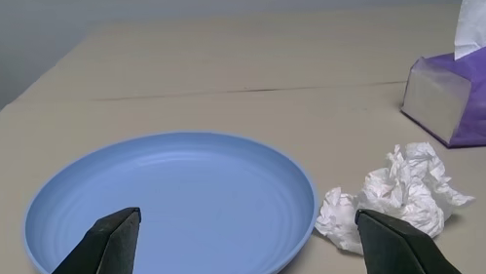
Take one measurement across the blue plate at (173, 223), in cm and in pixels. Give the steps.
True size ≈ 18.2 cm
Opposite edges: (24, 223), (314, 223)
Size in pixels = 314 − 24 = 290 px
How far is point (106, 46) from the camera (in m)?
0.810
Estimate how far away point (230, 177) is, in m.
0.304
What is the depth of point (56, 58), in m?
1.435
